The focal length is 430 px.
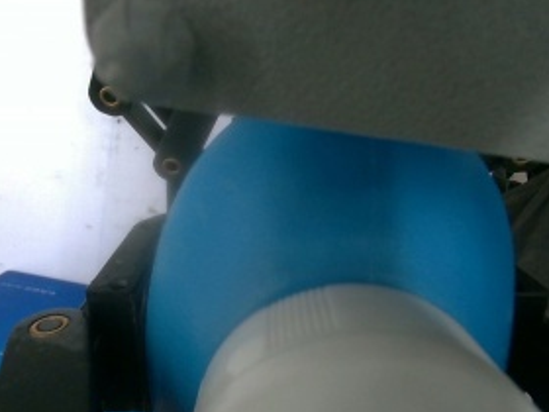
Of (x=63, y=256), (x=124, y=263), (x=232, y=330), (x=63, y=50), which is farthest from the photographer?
(x=63, y=256)

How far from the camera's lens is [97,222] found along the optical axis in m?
0.355

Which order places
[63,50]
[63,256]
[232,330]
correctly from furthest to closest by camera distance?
[63,256]
[63,50]
[232,330]

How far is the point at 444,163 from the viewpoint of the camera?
7.3 centimetres

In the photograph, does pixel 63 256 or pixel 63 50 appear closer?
pixel 63 50

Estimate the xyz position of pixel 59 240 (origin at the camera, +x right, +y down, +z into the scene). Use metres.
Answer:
(-0.187, 0.030, 0.360)

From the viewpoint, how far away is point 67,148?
0.340 meters

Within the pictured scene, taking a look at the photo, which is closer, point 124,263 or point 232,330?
point 232,330

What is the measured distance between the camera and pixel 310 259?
0.219ft

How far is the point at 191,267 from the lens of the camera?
0.235ft

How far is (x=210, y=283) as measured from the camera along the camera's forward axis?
70 millimetres

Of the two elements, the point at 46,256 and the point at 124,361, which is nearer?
the point at 124,361

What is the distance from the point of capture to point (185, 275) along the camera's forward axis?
72 millimetres

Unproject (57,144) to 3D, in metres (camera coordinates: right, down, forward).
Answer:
(-0.177, -0.050, 0.339)

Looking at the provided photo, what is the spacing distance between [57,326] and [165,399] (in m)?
0.023

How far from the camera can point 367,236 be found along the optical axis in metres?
0.068

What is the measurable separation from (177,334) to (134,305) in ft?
0.038

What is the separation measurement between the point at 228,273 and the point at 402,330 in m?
0.028

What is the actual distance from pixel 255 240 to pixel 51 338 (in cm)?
3.6

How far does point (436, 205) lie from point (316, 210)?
0.020m

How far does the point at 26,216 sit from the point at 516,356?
14.89 inches

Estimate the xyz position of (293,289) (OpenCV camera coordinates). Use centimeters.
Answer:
(0.3, 1.3, 6.6)

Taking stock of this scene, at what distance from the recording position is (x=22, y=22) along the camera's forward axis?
31.6 cm
